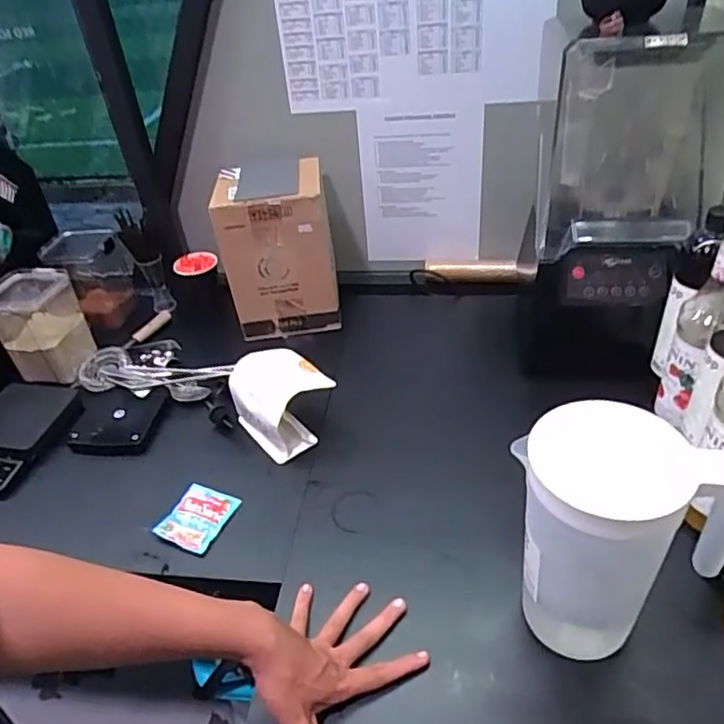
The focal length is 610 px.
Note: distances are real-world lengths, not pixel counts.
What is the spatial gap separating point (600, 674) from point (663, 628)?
3.57 inches

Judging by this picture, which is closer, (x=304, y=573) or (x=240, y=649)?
(x=240, y=649)

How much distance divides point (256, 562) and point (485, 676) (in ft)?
0.925

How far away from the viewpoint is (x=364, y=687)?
570 millimetres

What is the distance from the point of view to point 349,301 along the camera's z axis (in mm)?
1162

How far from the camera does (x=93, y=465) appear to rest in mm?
857

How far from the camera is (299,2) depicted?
2.920ft

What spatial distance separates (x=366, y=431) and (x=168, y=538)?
0.961ft

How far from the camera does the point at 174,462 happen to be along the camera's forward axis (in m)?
0.852

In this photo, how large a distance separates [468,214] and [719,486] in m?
0.765

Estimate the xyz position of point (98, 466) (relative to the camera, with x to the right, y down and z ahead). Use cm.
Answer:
(-37.2, 14.8, 85.6)

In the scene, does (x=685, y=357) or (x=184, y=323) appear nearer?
(x=685, y=357)

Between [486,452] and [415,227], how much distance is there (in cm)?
51.5

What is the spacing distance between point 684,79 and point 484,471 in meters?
0.558

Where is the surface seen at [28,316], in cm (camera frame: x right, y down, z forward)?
(-51.9, -7.0, 94.3)

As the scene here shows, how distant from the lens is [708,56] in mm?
714

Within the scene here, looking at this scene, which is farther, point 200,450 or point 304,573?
point 200,450

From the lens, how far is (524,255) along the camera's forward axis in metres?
1.092

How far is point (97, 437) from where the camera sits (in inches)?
34.45

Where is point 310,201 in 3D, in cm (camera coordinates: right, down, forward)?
(-7.7, -23.9, 89.9)

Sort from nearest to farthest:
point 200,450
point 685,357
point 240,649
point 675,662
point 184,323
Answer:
point 240,649 → point 675,662 → point 685,357 → point 200,450 → point 184,323

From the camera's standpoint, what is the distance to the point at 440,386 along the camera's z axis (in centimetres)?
90.2

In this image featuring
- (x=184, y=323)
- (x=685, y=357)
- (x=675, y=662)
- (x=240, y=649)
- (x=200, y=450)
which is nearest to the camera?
(x=240, y=649)
